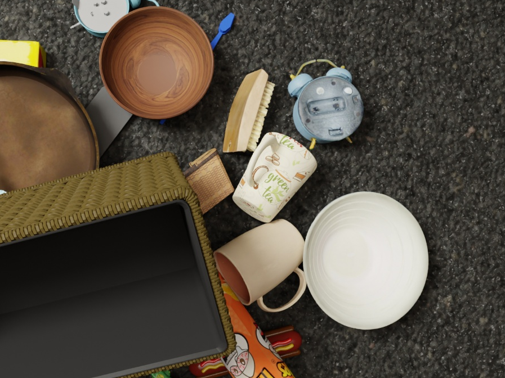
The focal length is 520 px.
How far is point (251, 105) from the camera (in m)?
0.69
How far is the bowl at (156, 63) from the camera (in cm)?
69.4
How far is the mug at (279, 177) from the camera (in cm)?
66.1
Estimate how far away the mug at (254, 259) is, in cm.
67.3
